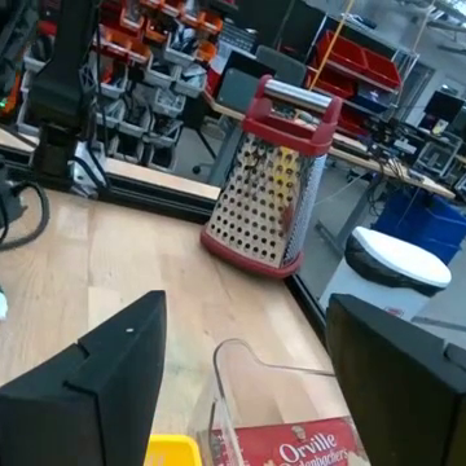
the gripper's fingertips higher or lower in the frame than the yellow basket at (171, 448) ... higher
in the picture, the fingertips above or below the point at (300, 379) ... above
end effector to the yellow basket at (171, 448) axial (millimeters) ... 111
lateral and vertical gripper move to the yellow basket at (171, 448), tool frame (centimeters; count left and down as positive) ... [3.2, 17.0]
